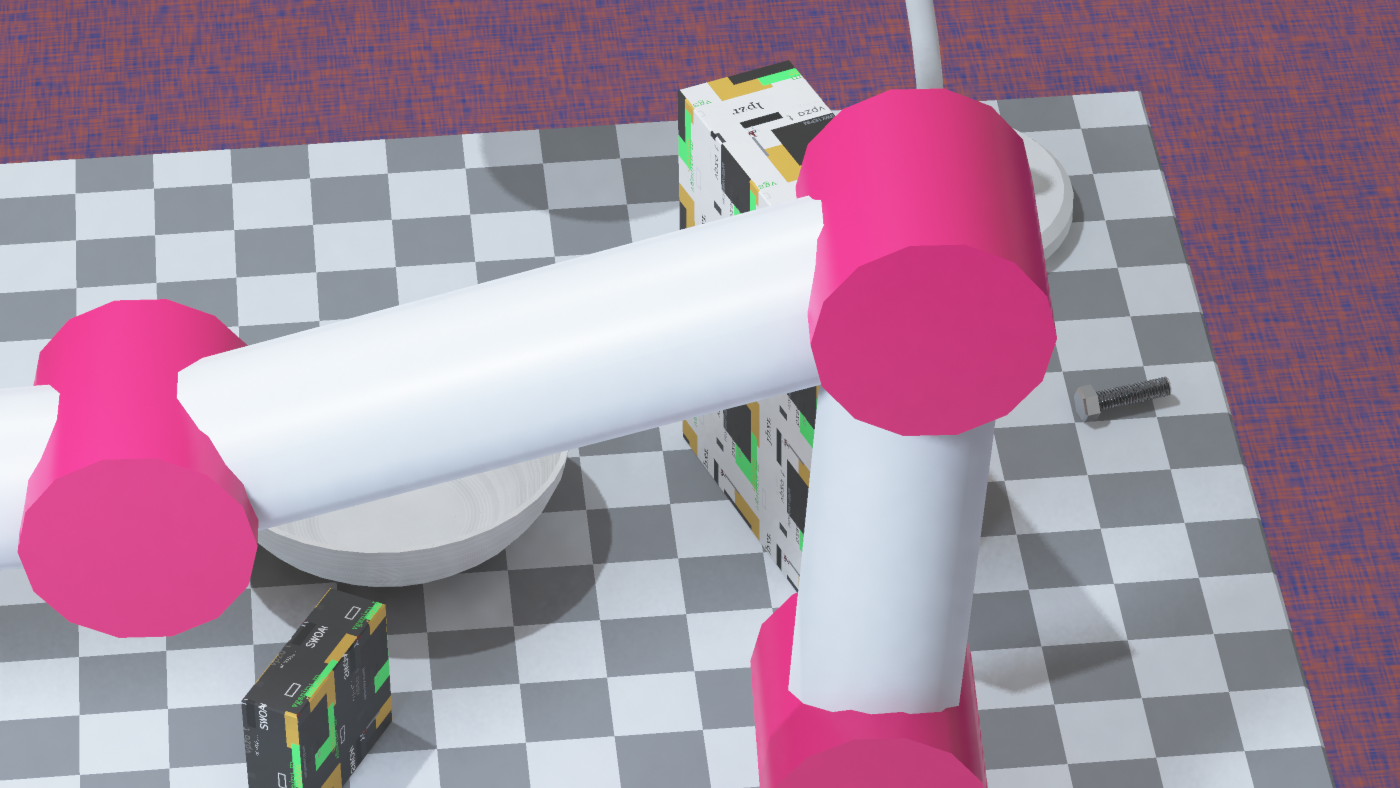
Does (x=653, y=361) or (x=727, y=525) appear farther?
(x=727, y=525)

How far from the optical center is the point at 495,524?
2449mm

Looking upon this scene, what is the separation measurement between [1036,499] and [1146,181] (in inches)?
10.53

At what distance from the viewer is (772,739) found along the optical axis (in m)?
2.213

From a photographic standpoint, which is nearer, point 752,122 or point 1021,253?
point 1021,253

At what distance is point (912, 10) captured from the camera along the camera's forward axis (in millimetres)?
2644

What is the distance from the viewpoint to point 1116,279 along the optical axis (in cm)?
268.2

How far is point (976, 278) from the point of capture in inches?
79.90

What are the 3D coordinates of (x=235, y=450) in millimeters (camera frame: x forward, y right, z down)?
(2111, -186, 23)

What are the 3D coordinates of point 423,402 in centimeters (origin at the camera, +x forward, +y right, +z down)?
(209.5, -11.0, 0.3)

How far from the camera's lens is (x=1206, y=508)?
254.0cm

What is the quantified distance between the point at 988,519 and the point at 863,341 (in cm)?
50.1

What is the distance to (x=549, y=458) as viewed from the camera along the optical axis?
99.32 inches

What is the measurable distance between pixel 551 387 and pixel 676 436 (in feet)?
1.652

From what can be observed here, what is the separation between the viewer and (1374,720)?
3.603 metres

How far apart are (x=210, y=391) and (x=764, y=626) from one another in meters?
0.288

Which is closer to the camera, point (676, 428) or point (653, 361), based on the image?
point (653, 361)
